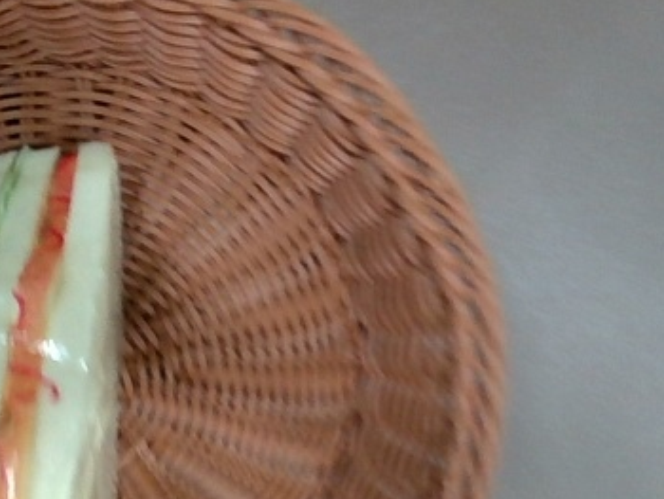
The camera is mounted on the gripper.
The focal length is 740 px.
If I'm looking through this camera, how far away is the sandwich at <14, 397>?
0.184 meters

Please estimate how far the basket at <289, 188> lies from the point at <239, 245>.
0.027 meters

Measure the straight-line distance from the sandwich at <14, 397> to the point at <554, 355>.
0.203 meters

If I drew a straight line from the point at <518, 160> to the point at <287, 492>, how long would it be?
0.152 meters

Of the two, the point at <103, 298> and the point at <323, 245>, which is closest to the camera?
The point at <103, 298>

